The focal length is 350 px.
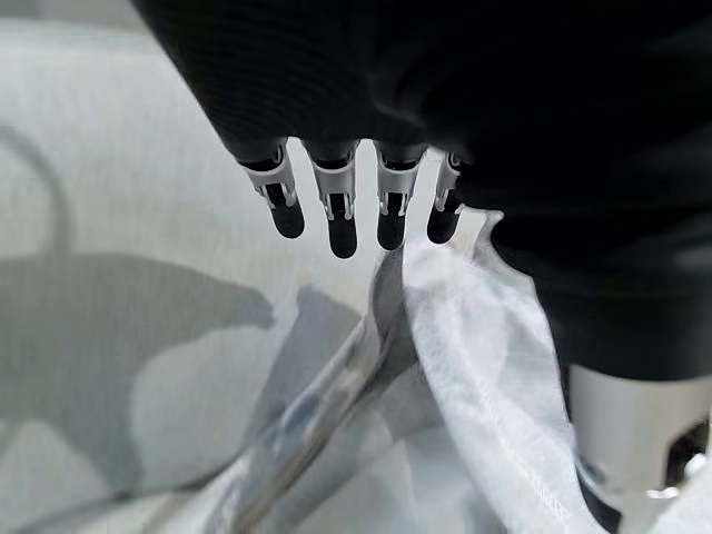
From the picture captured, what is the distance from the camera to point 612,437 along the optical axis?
0.068 meters

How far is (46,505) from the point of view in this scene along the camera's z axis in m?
0.158

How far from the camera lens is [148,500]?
0.633 ft

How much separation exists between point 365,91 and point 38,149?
13.7 centimetres

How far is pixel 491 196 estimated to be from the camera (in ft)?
0.200

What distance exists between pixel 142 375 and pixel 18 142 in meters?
0.108

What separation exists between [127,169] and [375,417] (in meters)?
0.187

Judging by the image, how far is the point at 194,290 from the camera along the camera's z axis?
0.586 feet

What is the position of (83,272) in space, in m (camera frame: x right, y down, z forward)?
(-0.117, -0.006, 0.146)

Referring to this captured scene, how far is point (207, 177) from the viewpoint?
0.172 m

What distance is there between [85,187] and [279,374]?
0.464 feet

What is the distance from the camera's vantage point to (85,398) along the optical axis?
15.8cm

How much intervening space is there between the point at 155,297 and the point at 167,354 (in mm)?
31

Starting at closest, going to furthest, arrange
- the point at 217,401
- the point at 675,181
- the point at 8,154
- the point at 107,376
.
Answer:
the point at 675,181 < the point at 8,154 < the point at 107,376 < the point at 217,401

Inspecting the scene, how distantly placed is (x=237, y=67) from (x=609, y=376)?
0.283 ft

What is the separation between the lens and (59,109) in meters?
0.130

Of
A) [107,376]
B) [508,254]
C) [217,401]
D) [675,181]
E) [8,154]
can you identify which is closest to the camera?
[675,181]

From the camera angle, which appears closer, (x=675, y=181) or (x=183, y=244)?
(x=675, y=181)

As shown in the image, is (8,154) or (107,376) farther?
(107,376)

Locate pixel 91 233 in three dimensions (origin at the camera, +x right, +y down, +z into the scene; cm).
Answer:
(-11.3, -2.2, 14.5)

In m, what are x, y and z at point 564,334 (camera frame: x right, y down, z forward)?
(0.037, 0.009, 0.065)

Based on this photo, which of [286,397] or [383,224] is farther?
[286,397]

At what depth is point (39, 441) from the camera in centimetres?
15.1
